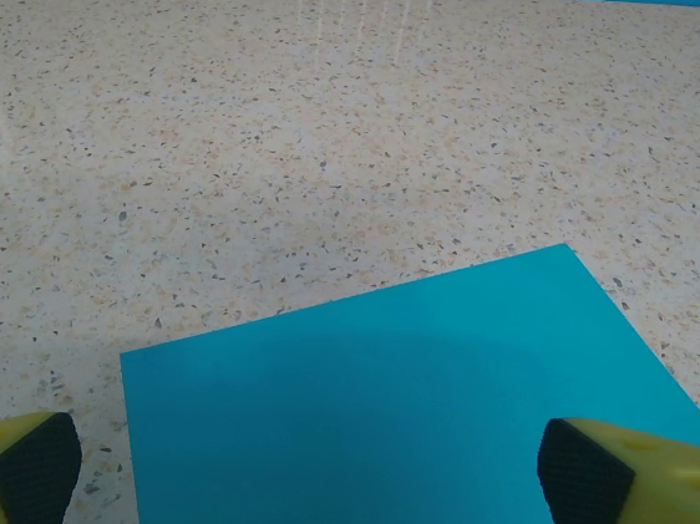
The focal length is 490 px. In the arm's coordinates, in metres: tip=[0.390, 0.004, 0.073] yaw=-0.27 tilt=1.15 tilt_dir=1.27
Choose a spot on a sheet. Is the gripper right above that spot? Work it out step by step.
Sheet: at (401, 426)
Spot straight below the gripper: (292, 512)
Gap right in the image ~ 0.035 m
Gap up in the image ~ 0.026 m
Image right, in the arm's axes = (cos(yaw), sin(yaw)) = (cos(-0.27), sin(-0.27)) = (0.964, -0.267)
Image up, in the arm's axes = (-sin(yaw), cos(yaw)) = (0.267, 0.964)
Move = gap right * image right + gap up * image up = 0.035 * (0.964, -0.267) + 0.026 * (0.267, 0.964) = (0.041, 0.016) m
Goal = tip + move = (0.390, 0.004) + (0.041, 0.016) = (0.431, 0.020) m
Length of the move = sqrt(0.041**2 + 0.016**2) = 0.044 m
Lined up (within 0.02 m)? 0.044 >= 0.02, so no
